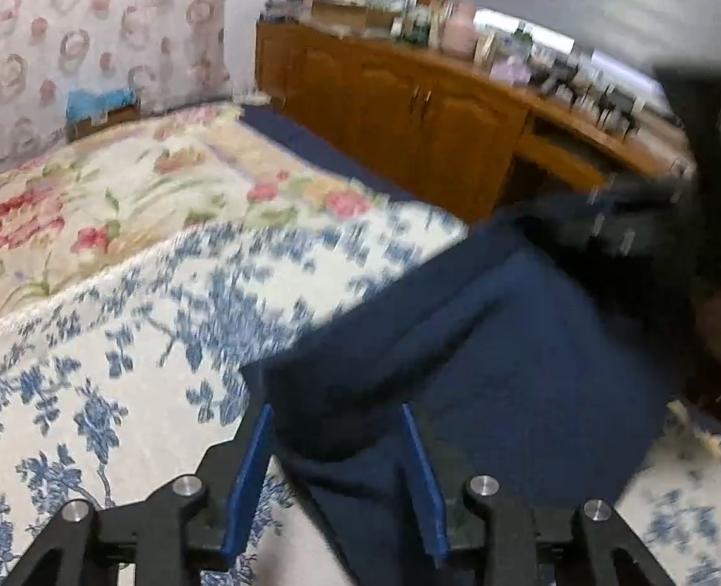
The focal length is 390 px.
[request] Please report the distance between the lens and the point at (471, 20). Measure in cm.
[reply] 122.7
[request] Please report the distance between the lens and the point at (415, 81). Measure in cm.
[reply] 122.7
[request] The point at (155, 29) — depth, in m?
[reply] 1.295
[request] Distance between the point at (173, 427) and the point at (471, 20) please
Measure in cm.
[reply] 166.0
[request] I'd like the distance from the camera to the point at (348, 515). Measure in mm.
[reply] 133
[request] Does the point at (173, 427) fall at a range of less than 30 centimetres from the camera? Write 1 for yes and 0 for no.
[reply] 1
